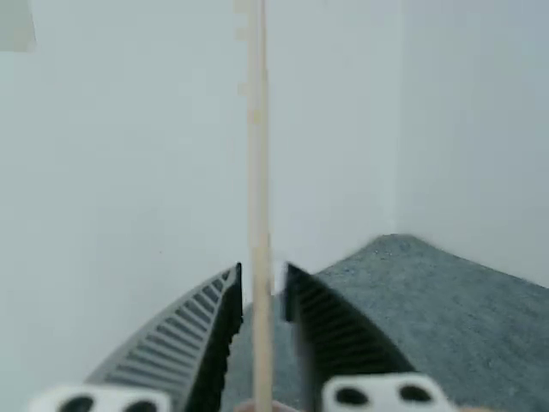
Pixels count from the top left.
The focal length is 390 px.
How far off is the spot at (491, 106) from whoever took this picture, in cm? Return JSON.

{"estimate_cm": 51.7}

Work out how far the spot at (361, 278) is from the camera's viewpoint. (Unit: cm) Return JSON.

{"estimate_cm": 55.7}

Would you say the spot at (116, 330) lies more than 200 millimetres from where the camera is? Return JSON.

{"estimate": true}

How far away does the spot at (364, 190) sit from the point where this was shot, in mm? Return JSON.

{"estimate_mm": 621}

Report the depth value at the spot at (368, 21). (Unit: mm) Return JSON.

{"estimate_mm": 543}

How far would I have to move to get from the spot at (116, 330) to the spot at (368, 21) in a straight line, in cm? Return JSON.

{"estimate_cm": 50.4}

